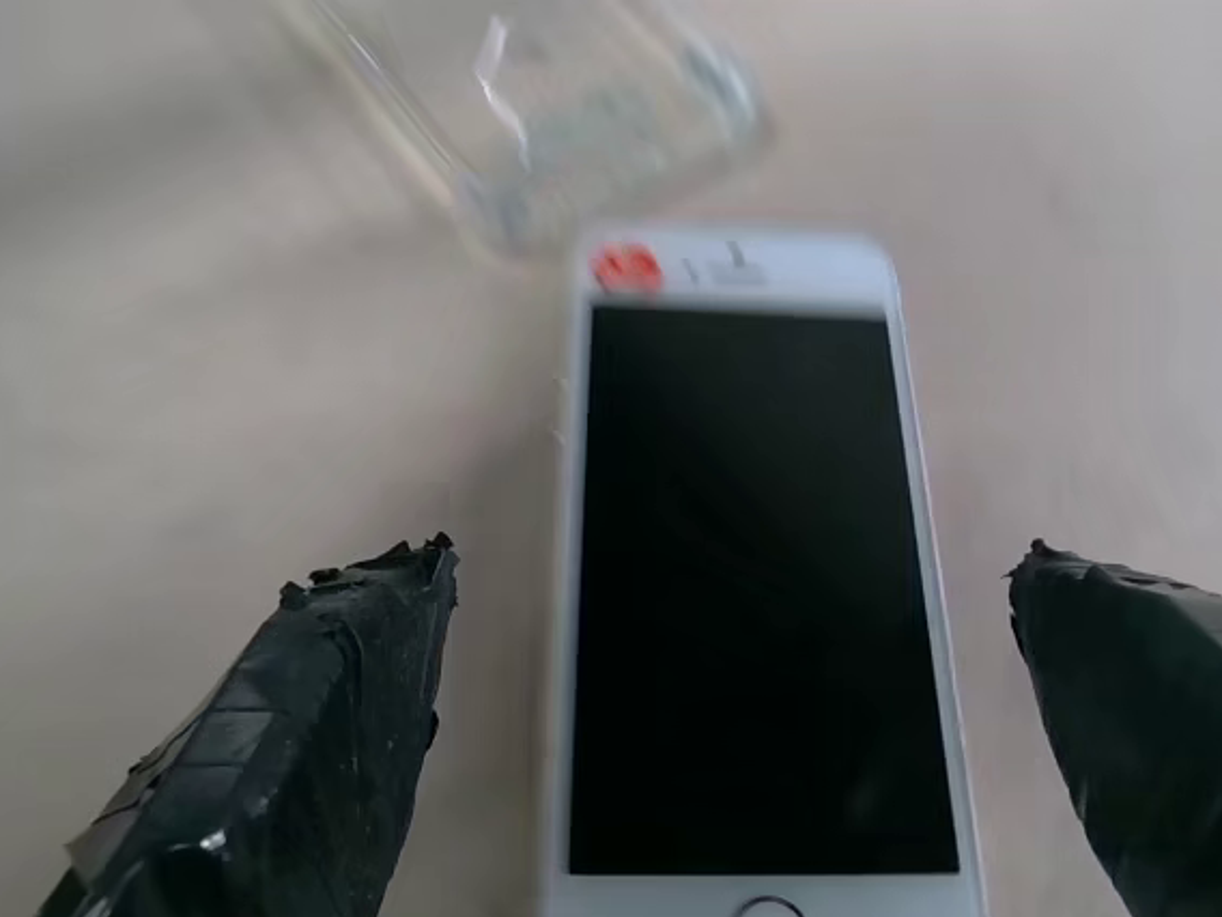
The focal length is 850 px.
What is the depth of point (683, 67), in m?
0.161
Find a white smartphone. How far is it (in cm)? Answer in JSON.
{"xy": [739, 862], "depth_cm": 9.5}
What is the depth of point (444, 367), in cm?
13.1
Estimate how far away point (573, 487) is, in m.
0.115
